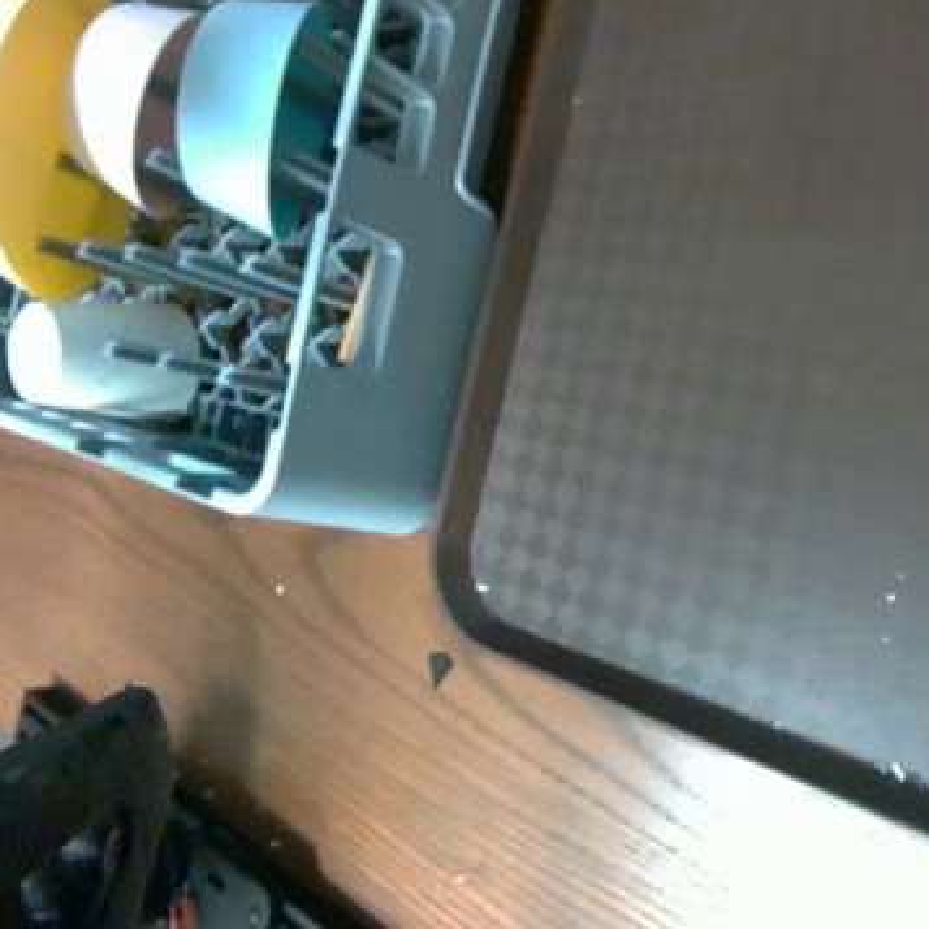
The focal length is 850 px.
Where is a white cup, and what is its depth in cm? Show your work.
Pixel: (66, 378)
Opposite edges: (104, 303), (104, 412)
Size in the image = 412 − 303 = 109 px
Physical size ≈ 6.4 cm
Depth = focal length × physical size / size in the image = 850 × 6.4 / 109 = 49.9 cm
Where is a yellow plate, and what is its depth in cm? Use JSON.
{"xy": [24, 201], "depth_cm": 45.2}
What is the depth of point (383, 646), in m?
0.45
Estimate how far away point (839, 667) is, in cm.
31.6
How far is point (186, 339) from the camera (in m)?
0.52
